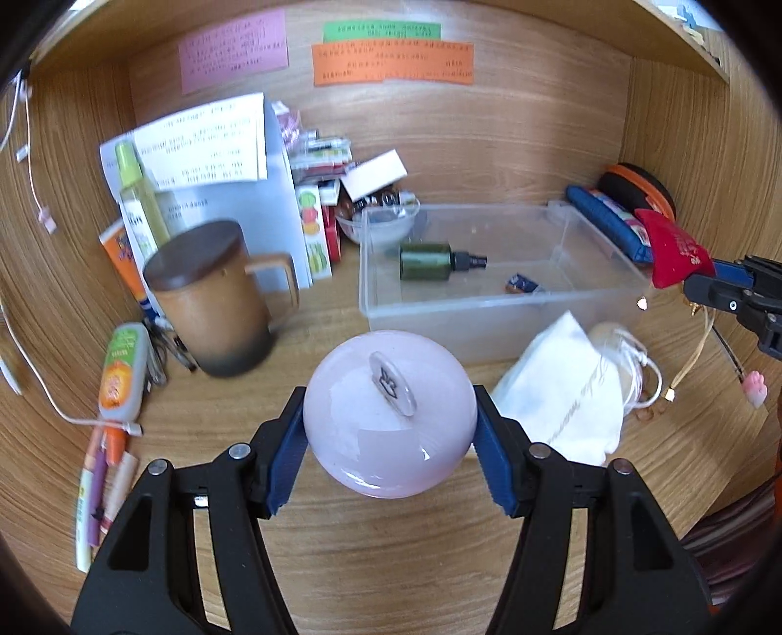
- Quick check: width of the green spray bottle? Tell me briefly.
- My estimate is 0.039 meters.
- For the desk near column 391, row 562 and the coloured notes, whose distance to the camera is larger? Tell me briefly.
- Probably the coloured notes.
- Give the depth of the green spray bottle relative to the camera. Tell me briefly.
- 0.301 meters, roughly.
